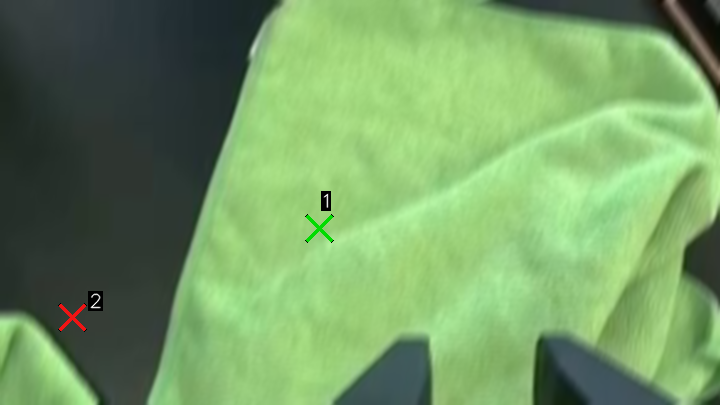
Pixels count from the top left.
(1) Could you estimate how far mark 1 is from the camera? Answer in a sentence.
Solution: Looking through the camera, mark 1 is about 34.9cm away.
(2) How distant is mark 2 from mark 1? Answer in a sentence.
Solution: The estimated distance from mark 2 to mark 1 is 10.8cm.
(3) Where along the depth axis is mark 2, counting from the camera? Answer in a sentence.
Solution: The distance from the camera to mark 2 is 34.0cm.
